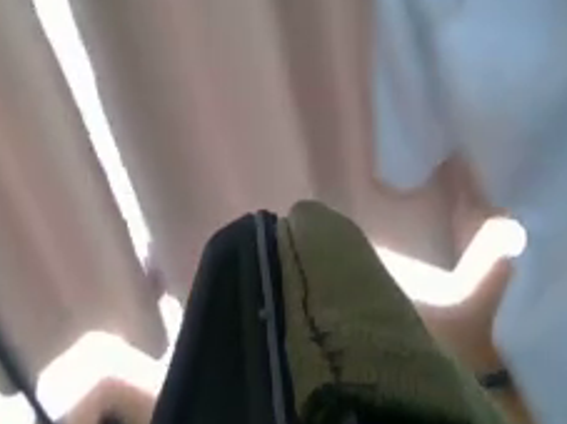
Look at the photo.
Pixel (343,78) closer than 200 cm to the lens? yes
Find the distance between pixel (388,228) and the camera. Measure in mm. About 1054 mm.
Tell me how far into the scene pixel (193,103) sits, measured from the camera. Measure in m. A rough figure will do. Roughly 0.86 m from the viewpoint.
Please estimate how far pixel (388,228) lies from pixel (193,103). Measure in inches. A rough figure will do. ~13 in
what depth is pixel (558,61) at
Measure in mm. Approximately 543 mm.
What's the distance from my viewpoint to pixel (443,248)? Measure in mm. 1098 mm, roughly.
